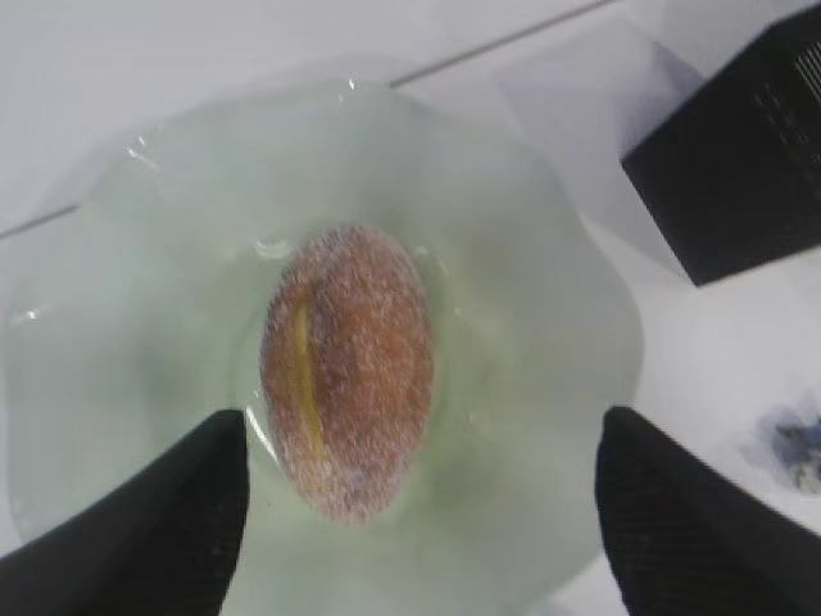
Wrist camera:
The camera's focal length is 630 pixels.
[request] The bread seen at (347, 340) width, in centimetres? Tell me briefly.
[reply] To fit around the bread seen at (347, 340), the fingers should spread 6 centimetres.
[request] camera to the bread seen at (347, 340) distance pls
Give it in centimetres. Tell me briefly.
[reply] The bread seen at (347, 340) has a depth from the camera of 21 centimetres.
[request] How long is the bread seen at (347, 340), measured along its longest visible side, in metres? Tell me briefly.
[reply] In real life, the bread seen at (347, 340) is about 0.11 metres long.
